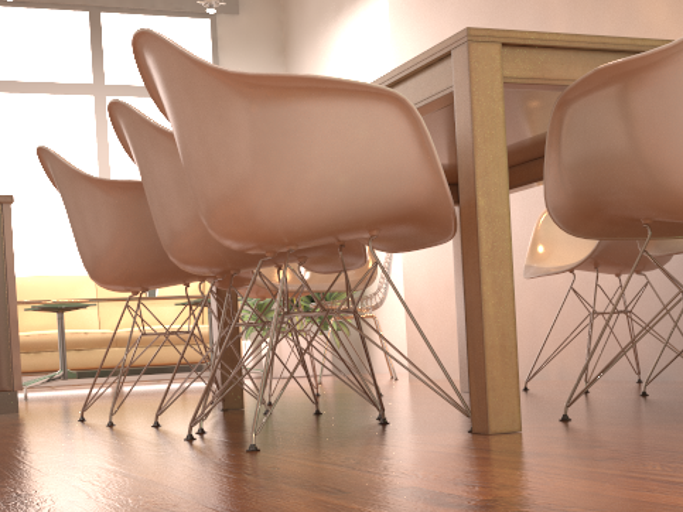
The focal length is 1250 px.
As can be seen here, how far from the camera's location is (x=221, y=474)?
1957 millimetres

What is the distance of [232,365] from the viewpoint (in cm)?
434

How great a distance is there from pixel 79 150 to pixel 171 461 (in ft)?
28.1

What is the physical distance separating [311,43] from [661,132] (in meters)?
8.32

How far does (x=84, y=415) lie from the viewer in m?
4.60

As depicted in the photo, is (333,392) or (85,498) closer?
(85,498)

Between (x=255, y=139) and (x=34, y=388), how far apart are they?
26.8 ft

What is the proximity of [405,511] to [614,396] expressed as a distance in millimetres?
2459

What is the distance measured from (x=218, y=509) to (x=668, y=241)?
97.9 inches

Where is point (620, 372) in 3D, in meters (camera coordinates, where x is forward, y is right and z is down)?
(5.07, 1.15, 0.48)

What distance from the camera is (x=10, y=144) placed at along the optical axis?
10.4 metres

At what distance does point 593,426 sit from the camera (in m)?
2.53

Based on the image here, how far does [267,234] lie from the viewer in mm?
2569

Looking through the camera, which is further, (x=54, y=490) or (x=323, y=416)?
(x=323, y=416)

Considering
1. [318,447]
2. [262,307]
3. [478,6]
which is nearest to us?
[318,447]

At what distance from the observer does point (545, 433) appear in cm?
241

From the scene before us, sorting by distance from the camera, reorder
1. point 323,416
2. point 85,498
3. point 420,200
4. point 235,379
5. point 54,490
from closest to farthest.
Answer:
point 85,498 < point 54,490 < point 420,200 < point 323,416 < point 235,379

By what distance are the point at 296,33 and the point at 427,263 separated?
4634 mm

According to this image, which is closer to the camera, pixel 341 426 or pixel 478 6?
pixel 341 426

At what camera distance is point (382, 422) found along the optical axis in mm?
3020

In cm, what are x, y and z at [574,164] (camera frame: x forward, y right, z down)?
(269, 50, -20)

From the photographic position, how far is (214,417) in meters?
3.82

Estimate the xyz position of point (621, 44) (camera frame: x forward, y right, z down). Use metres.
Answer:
(2.65, 0.59, -0.44)
